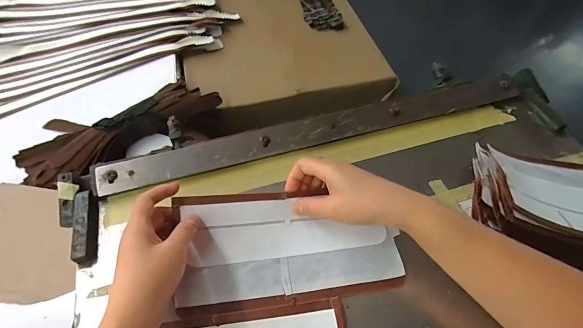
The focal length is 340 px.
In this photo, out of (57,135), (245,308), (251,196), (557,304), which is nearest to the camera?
(557,304)

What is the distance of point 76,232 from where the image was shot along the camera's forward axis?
35.2cm

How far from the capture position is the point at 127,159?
1.291ft

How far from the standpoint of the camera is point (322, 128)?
0.440 meters

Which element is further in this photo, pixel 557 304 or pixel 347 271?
pixel 347 271

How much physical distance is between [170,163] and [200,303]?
0.539 ft

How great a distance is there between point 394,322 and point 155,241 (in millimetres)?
233

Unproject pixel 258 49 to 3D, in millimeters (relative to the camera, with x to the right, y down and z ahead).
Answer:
(-76, -264, 782)

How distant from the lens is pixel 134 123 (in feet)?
1.822

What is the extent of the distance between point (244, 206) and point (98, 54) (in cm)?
61.0

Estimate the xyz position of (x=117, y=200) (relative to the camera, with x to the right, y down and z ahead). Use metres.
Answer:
(-0.201, 0.042, 0.391)

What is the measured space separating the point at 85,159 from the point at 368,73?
56.4 centimetres

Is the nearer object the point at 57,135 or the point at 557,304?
the point at 557,304

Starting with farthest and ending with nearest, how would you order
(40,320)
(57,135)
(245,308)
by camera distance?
1. (57,135)
2. (40,320)
3. (245,308)

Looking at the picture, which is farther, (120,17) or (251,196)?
(120,17)

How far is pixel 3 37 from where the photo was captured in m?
0.778

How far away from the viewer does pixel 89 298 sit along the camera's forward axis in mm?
327

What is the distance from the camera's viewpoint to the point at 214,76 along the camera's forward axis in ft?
2.391

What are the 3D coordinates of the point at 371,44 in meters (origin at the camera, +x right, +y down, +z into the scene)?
(0.193, -0.285, 0.811)

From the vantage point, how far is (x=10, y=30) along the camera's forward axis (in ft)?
2.609

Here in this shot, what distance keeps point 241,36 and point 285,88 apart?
8.16 inches

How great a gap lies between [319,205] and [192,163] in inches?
6.67

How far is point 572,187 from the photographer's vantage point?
14.41 inches
